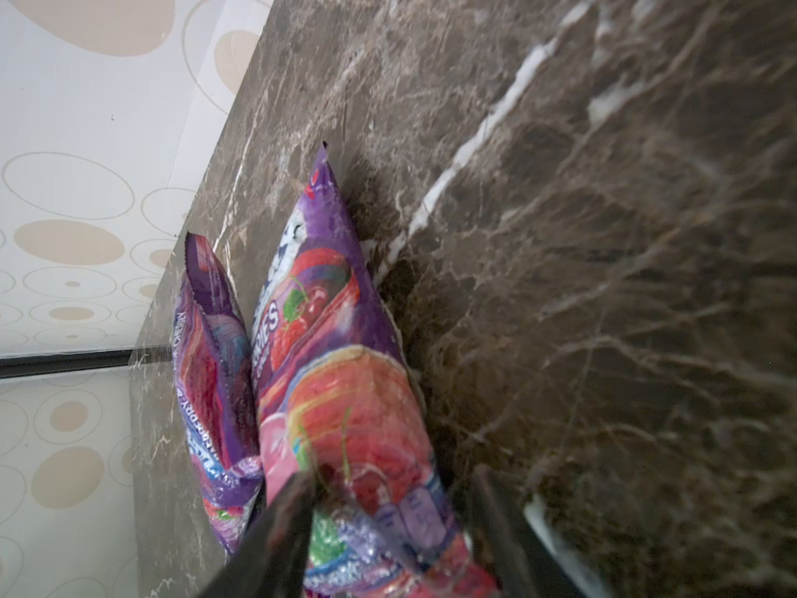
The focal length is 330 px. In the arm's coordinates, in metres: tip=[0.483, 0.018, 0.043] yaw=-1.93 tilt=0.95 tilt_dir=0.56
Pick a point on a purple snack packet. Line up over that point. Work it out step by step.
Purple snack packet: pixel (210, 339)
Going straight down, the gripper lands at: (387, 487)
Error right in the image ~ -0.103 m
Error up in the image ~ 0.034 m
Image right, in the arm's axes = (cos(yaw), sin(yaw)) = (cos(-1.93), sin(-1.93)) = (-0.352, -0.936)
Image up, in the arm's axes = (-sin(yaw), cos(yaw)) = (0.936, -0.352)
Move = error right * image right + error up * image up = -0.103 * (-0.352, -0.936) + 0.034 * (0.936, -0.352) = (0.068, 0.084) m
Goal = tip + move = (0.483, 0.018) + (0.068, 0.084) = (0.551, 0.102) m
Length of the move = sqrt(0.068**2 + 0.084**2) = 0.108 m
Lined up before the move (within 0.02 m)? 0.108 >= 0.02, so no
